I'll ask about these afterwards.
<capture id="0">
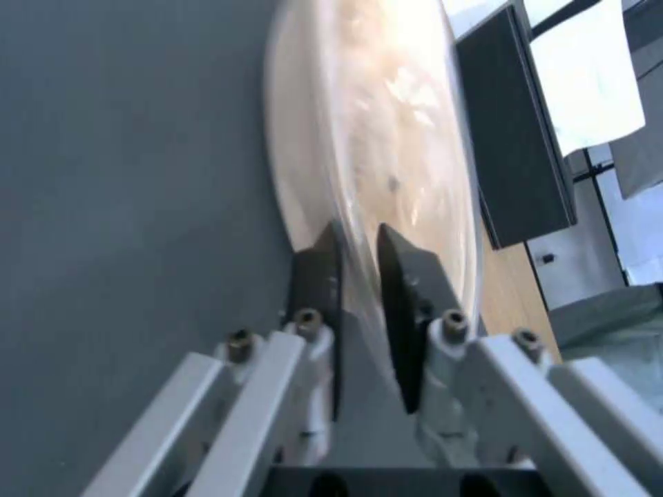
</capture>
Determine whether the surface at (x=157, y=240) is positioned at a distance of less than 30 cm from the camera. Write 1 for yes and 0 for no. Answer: 1
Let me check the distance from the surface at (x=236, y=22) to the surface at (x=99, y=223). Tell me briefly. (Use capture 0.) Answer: 10.9 cm or so.
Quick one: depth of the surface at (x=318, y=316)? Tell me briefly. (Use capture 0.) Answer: It's about 9.6 cm away.
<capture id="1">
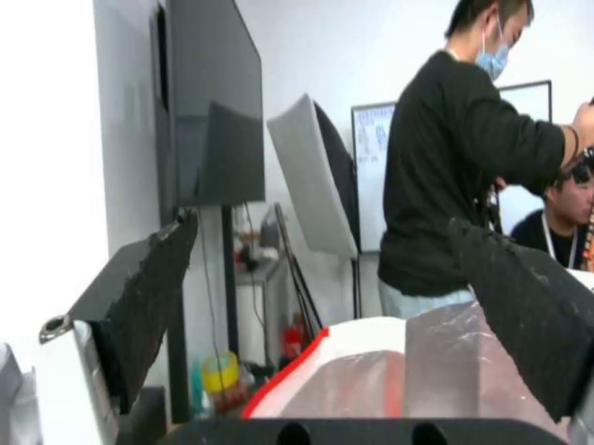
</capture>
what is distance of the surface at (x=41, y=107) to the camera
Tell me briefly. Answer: It's roughly 71.2 cm from the lens.
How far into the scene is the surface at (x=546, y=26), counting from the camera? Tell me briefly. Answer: About 262.4 cm.
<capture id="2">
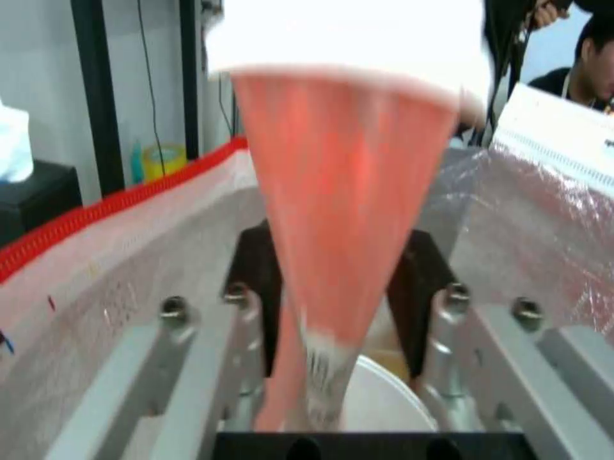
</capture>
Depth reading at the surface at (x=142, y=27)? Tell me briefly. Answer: Looks like 89.4 cm.
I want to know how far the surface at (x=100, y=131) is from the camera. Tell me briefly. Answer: The depth is 69.2 cm.
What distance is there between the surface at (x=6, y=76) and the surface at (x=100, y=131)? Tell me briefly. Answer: approx 16.1 cm
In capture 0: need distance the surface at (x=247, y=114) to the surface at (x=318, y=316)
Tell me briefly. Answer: Approximately 10.7 cm.
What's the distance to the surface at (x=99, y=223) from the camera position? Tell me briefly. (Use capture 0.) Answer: Looks like 11.4 cm.
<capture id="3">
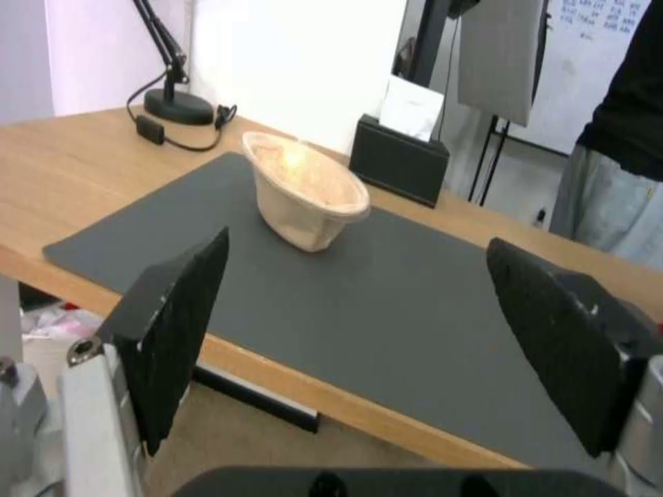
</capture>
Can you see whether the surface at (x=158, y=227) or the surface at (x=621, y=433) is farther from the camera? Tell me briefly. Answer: Looks like the surface at (x=158, y=227).
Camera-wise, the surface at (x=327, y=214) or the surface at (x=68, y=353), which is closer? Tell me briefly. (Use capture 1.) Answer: It looks like the surface at (x=68, y=353) is nearer.
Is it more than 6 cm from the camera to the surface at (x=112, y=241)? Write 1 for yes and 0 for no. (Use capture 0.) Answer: 1
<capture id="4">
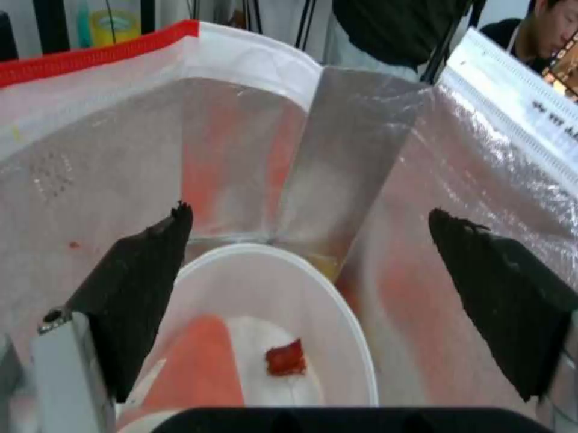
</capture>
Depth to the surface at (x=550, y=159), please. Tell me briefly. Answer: 19.0 cm from the camera.
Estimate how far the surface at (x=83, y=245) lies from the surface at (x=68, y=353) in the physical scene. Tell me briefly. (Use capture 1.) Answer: About 80.4 cm apart.
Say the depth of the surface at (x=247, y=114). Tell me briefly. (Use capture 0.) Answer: The surface at (x=247, y=114) sits about 17.1 cm away.
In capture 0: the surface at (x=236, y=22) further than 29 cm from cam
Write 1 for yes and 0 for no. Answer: 0
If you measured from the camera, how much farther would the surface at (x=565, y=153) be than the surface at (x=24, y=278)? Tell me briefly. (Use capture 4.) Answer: Depth difference is 3.8 cm.
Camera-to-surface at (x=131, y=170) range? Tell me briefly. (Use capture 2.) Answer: The depth is 89.9 cm.
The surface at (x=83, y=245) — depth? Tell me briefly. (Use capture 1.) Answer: Roughly 71.1 cm.
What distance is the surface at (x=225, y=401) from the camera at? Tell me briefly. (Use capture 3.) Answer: About 125.1 cm from the camera.
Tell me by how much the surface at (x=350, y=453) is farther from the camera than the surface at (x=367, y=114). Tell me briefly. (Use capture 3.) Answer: About 44.5 cm.
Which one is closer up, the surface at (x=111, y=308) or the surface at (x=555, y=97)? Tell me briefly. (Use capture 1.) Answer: Looks like the surface at (x=111, y=308).
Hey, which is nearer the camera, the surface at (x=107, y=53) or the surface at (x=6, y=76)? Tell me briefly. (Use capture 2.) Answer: I'd say the surface at (x=6, y=76).
